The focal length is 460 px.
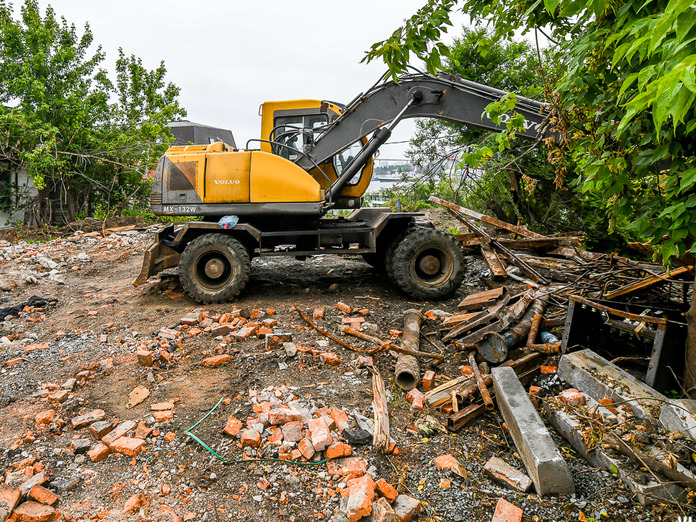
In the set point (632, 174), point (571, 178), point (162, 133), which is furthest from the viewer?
point (162, 133)

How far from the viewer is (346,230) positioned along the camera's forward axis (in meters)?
7.17

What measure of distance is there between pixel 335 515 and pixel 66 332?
182 inches

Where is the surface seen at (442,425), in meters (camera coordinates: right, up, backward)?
(0.77, -1.34, -3.74)

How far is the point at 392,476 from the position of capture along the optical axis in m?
3.09

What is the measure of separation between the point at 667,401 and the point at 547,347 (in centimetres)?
129

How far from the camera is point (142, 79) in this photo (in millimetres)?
16110

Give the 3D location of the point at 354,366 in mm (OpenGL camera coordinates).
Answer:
(70, -1057, -4610)

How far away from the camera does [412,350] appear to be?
15.9 ft

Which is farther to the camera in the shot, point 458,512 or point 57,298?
point 57,298

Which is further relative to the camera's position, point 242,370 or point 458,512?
point 242,370

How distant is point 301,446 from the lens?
10.6 feet

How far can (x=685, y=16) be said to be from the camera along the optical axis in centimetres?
143

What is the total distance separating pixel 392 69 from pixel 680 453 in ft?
10.7

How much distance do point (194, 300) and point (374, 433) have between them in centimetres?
432

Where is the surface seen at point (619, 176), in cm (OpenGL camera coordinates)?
(164, 51, -273)

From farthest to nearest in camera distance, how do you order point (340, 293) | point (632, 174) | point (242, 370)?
point (340, 293)
point (242, 370)
point (632, 174)

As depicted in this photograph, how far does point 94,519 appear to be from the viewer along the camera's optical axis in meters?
2.75

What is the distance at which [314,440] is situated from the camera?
3254mm

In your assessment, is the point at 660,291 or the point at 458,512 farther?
the point at 660,291

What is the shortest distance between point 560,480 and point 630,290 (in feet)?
7.43

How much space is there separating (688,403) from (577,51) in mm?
2490

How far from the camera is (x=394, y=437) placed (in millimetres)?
3514
